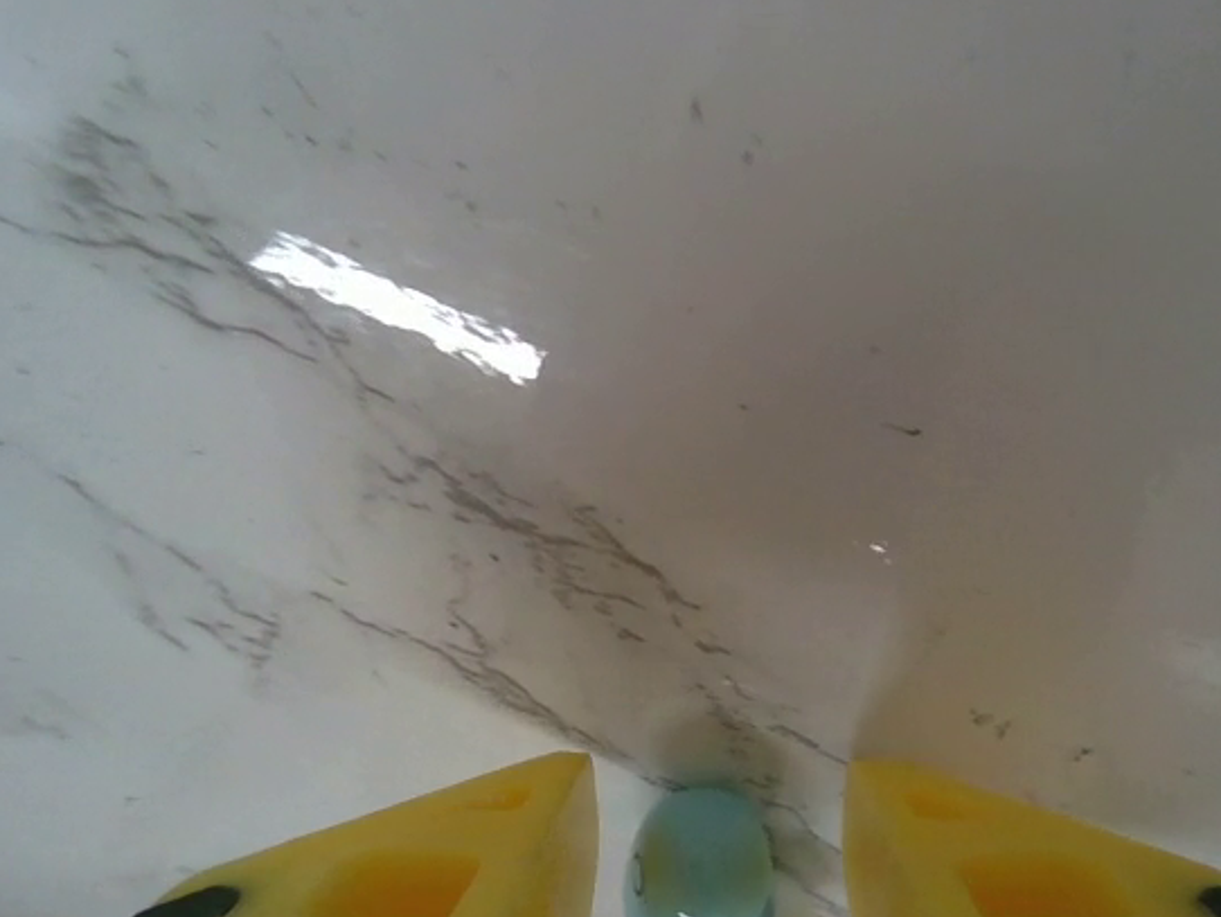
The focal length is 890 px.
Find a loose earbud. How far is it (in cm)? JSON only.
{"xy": [699, 884], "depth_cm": 8.7}
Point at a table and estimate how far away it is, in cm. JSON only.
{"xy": [672, 248], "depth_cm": 6.8}
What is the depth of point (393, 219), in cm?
7.0
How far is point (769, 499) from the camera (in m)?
0.077
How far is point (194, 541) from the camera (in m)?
0.092
